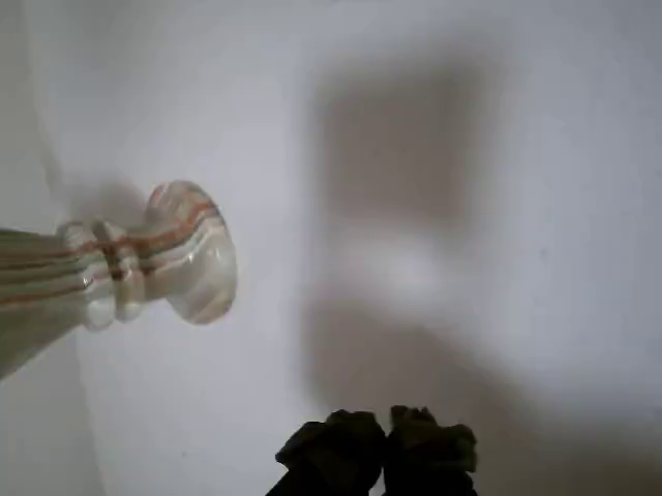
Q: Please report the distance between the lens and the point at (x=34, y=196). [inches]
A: 11.6 in.
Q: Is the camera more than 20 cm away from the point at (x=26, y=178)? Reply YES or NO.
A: YES.
